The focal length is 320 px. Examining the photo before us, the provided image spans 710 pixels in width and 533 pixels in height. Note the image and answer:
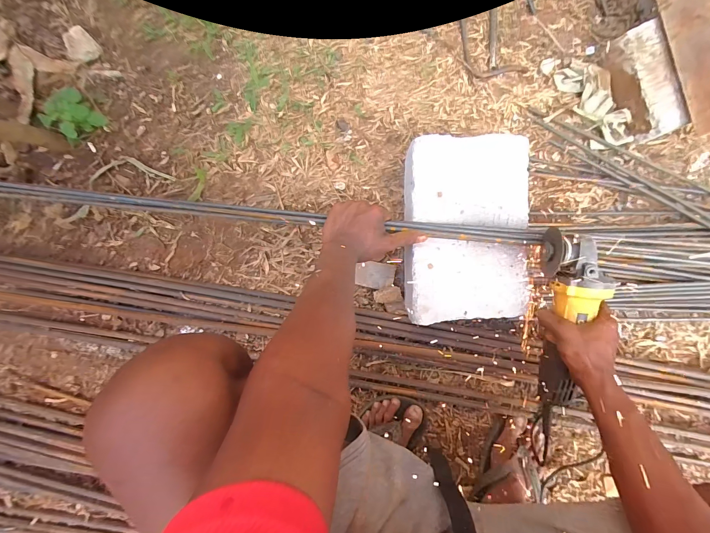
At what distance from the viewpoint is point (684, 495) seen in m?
0.300

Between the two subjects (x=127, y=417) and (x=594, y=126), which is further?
(x=594, y=126)

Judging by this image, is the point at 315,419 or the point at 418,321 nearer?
the point at 315,419

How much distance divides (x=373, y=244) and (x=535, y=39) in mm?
587

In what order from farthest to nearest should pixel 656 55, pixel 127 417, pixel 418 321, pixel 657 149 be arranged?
pixel 657 149
pixel 656 55
pixel 418 321
pixel 127 417

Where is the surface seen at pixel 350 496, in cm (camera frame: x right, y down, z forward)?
(-0.4, 21.7, 29.9)

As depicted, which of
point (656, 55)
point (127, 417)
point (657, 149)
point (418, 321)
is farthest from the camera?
point (657, 149)

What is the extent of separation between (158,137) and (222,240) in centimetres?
26.8

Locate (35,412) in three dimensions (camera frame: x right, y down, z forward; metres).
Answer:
(-0.649, 0.296, 0.642)

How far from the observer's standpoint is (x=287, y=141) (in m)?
0.638

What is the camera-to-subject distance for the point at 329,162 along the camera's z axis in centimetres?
64.0

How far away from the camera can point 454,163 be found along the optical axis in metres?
0.548

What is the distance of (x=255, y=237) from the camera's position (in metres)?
0.615

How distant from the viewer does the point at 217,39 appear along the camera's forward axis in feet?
2.099

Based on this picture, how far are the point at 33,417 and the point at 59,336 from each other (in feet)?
0.630

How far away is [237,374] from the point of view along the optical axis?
0.908 feet

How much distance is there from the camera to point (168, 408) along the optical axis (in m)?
0.205

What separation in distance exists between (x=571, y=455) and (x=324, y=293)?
25.01 inches

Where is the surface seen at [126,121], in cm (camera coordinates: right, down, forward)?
(-47.8, -30.3, 66.3)

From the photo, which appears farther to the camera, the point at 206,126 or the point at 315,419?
the point at 206,126

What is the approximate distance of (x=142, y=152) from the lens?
653mm

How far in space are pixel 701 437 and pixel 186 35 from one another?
129.1 centimetres

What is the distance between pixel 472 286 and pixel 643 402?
0.426 metres
